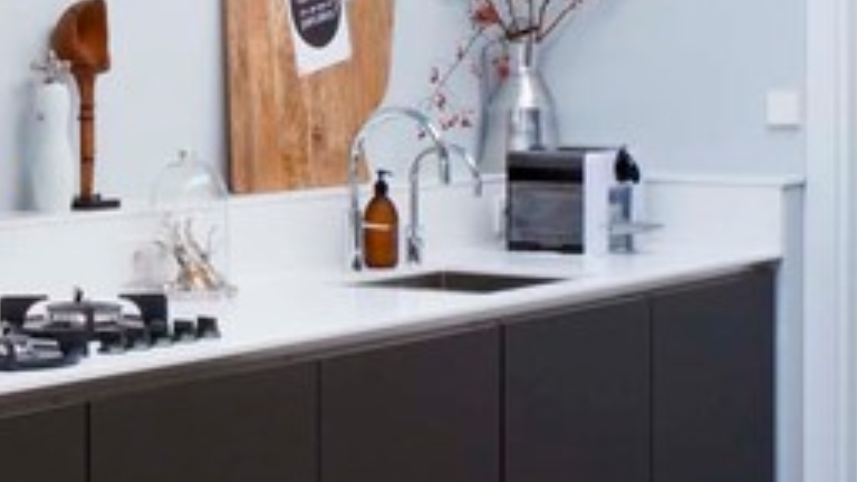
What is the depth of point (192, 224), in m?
4.65
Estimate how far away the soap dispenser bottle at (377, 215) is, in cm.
514.8
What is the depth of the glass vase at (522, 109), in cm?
582.6
